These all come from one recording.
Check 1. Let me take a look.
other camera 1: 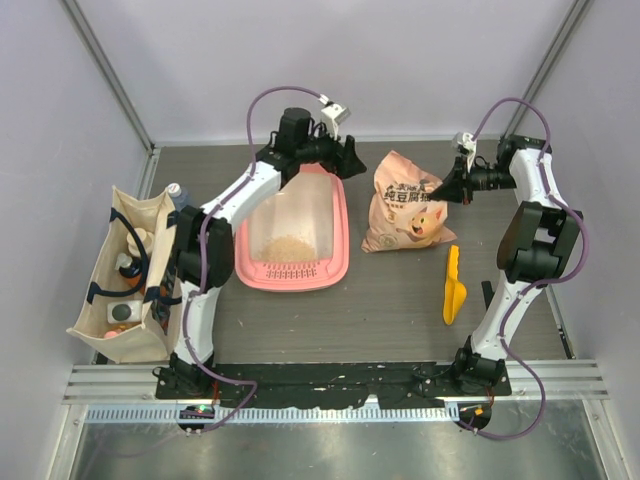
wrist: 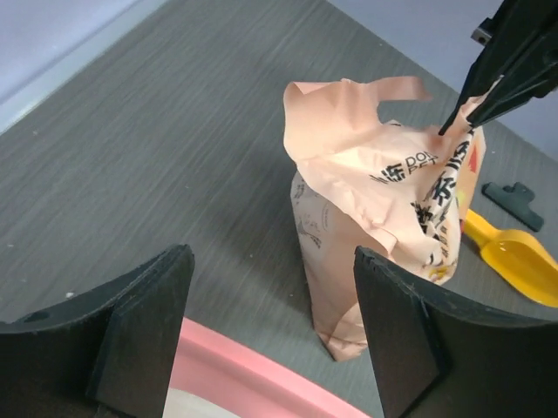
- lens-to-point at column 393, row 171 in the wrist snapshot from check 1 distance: 229 millimetres
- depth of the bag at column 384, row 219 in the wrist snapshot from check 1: 191 millimetres
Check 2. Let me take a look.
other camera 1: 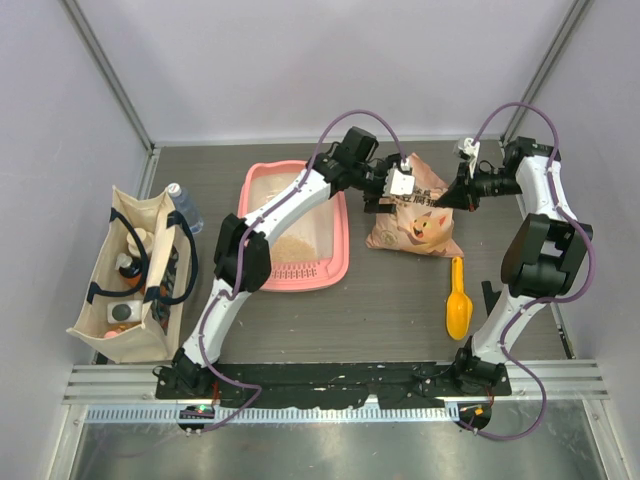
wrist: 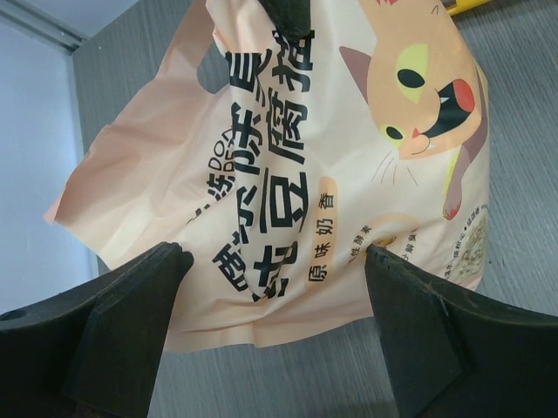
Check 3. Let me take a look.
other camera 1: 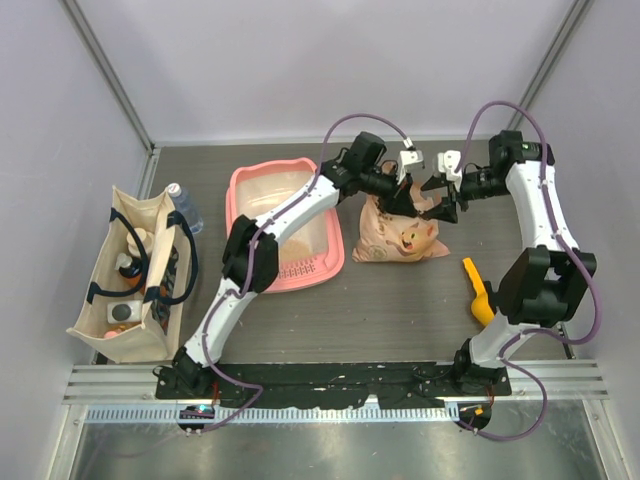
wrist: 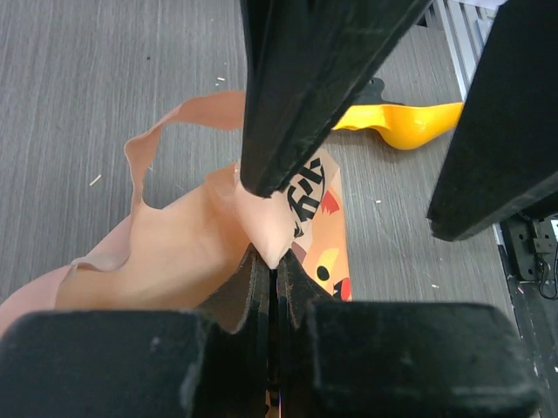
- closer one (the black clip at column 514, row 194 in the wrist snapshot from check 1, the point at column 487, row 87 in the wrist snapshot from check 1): the point at column 487, row 87 in the wrist snapshot from check 1
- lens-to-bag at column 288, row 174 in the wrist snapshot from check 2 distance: 137 millimetres
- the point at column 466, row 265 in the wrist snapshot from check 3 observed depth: 370 millimetres
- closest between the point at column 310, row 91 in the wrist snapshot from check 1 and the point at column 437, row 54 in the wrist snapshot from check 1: the point at column 310, row 91 in the wrist snapshot from check 1
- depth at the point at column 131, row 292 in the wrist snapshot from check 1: 91 millimetres
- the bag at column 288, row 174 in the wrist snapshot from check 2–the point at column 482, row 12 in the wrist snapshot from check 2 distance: 241 millimetres
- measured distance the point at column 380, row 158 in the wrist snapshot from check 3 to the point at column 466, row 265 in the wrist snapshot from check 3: 150 millimetres
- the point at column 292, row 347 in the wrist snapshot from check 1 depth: 335 millimetres
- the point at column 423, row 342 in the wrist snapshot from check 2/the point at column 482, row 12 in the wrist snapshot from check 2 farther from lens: the point at column 482, row 12 in the wrist snapshot from check 2
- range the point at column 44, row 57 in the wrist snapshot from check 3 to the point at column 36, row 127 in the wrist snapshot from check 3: 73 millimetres
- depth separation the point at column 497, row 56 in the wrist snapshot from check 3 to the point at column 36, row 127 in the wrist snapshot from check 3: 187 millimetres
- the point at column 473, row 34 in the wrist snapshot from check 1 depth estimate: 284 millimetres
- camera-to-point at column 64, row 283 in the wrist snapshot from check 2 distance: 431 millimetres
